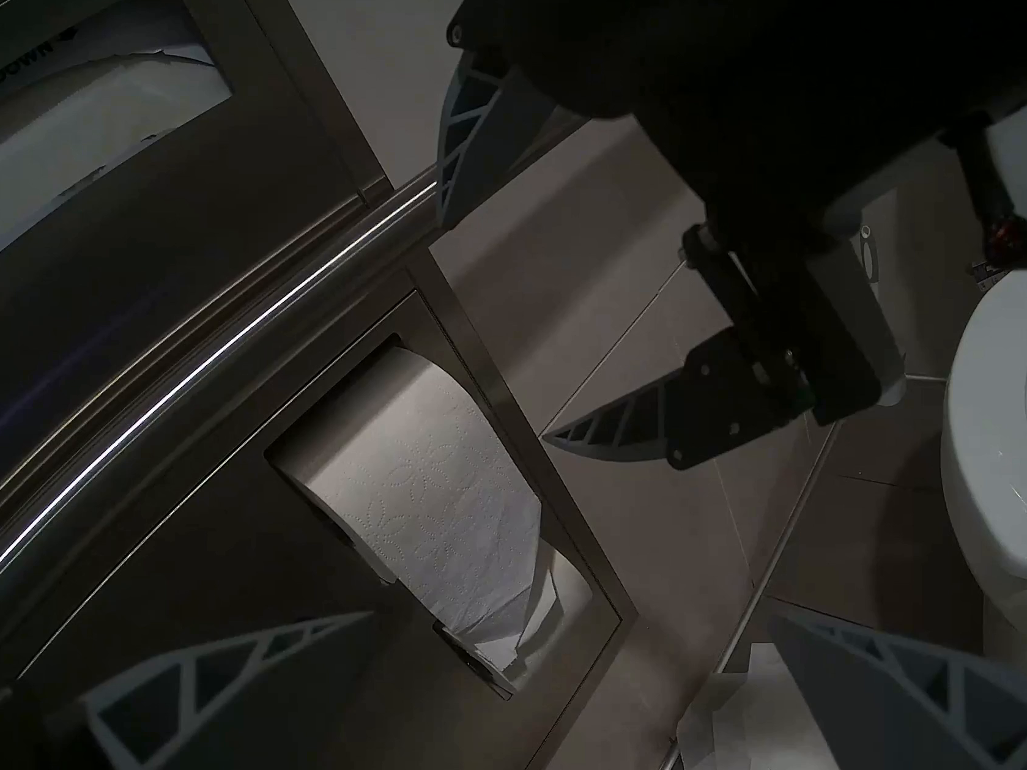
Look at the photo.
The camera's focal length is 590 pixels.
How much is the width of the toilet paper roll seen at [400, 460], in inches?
5
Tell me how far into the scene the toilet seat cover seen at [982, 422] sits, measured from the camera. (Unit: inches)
22
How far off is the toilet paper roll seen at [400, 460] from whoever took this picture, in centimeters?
38
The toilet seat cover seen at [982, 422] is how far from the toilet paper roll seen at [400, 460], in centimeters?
54
